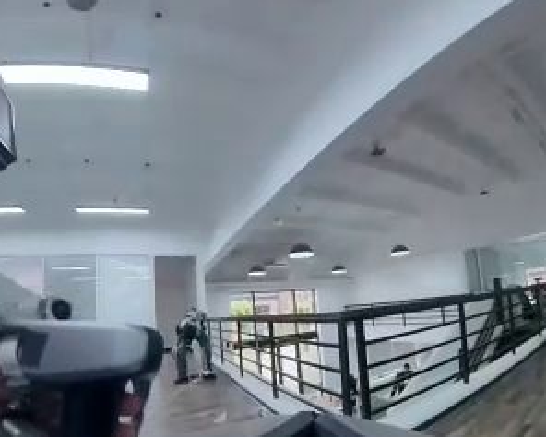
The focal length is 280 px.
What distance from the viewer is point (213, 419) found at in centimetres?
233.1

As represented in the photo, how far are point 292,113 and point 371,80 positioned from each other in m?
1.151

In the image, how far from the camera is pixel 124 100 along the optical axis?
3.254m

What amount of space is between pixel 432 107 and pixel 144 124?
12.555 feet

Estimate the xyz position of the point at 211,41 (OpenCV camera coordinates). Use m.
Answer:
(-0.639, -1.749, 2.631)

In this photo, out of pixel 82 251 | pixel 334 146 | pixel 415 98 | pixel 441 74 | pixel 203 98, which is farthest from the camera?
pixel 82 251

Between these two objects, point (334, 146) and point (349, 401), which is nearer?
point (349, 401)

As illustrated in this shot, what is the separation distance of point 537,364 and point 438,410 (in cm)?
196.4

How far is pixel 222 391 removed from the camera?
324.2 centimetres

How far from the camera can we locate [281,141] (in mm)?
2781

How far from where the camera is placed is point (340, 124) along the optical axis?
178.5cm

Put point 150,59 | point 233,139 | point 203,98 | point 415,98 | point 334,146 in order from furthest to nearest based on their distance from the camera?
point 233,139 > point 203,98 > point 150,59 > point 334,146 > point 415,98

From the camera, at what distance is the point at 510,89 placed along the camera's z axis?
2.658 m

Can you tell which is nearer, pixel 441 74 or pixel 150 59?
pixel 441 74

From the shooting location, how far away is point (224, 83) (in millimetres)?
3175

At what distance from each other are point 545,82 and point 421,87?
2872 millimetres

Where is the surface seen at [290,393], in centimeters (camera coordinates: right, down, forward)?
(13.1, 174.4, 243.9)

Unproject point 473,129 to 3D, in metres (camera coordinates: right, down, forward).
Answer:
(2.978, -1.494, 3.625)

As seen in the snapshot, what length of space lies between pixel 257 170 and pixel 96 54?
215.4 centimetres

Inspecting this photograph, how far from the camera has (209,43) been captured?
8.681 ft

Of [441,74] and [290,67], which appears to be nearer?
[441,74]

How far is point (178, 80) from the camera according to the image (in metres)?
3.068

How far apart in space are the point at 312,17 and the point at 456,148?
3.162m
